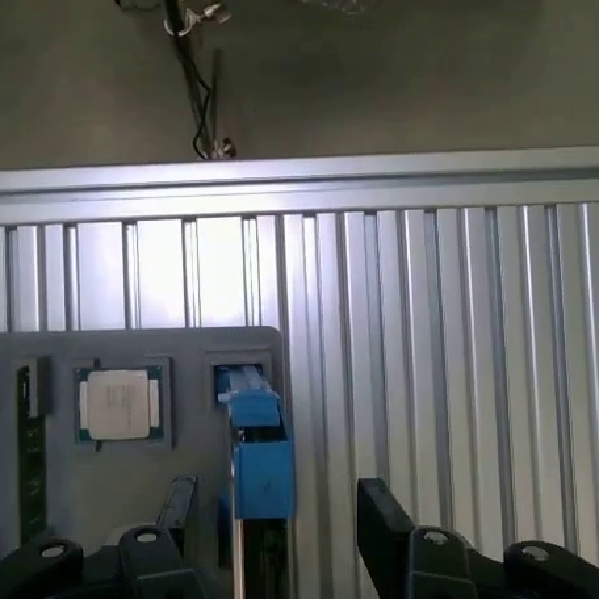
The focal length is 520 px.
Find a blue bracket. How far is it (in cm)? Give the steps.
Location: (262, 455)
Edge pixels: (234, 445), (289, 437)
Apparent span = √((289 − 234)² + (445 − 437)²) = 56 px
Physical span ≈ 1.9 cm
Depth = focal length × physical span ÷ apparent span = 520 × 1.9 ÷ 56 = 17.6 cm
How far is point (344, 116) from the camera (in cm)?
117.8
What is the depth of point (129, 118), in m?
1.17
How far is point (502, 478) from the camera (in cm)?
33.1
